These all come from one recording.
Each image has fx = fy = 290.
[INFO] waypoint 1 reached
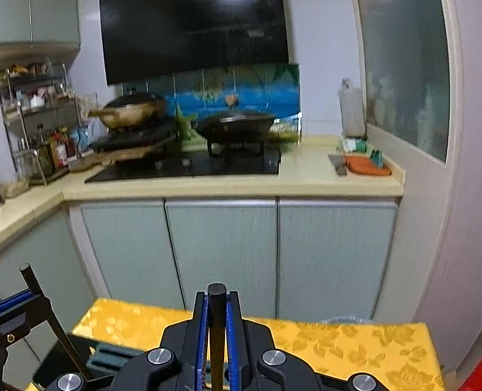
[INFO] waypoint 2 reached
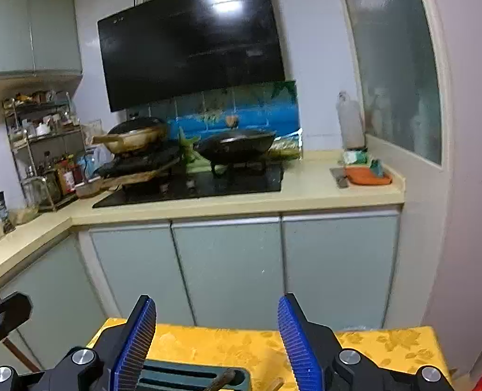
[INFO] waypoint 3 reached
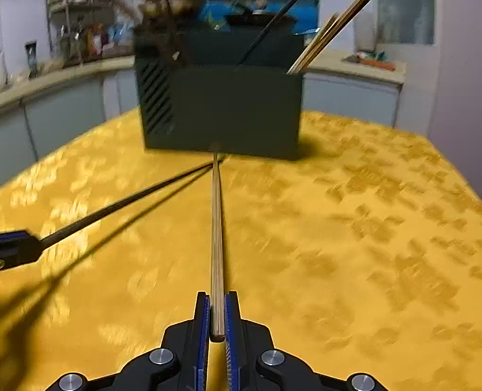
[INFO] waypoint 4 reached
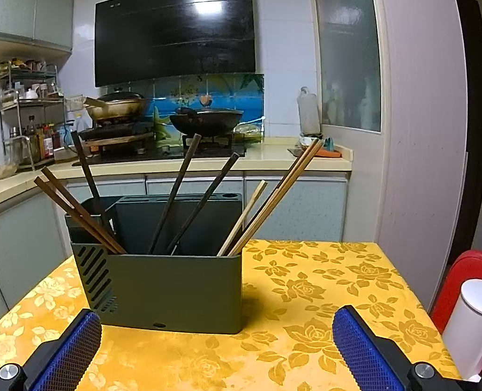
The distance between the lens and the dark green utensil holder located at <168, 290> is 12.5 inches.
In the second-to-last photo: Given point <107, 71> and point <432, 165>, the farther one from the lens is point <107, 71>.
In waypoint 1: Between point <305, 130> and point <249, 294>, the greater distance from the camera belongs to point <305, 130>.
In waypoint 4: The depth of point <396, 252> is 31.2 inches.
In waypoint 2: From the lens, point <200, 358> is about 16.8 inches away.
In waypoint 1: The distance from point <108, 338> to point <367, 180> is 31.5 inches.
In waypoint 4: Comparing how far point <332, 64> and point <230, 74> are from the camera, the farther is point <230, 74>.
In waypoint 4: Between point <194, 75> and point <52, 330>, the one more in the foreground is point <52, 330>.
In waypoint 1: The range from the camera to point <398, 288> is 30.1 inches.
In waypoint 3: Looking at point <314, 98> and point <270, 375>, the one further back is point <314, 98>.
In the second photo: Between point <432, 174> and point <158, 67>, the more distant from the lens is point <158, 67>.
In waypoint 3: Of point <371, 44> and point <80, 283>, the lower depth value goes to point <80, 283>.
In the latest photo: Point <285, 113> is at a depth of 59.2 inches.
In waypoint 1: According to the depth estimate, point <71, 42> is 47.0 inches from the camera.
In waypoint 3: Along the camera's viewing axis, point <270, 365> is 2.5 inches out.
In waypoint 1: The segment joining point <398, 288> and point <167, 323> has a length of 27.2 inches.
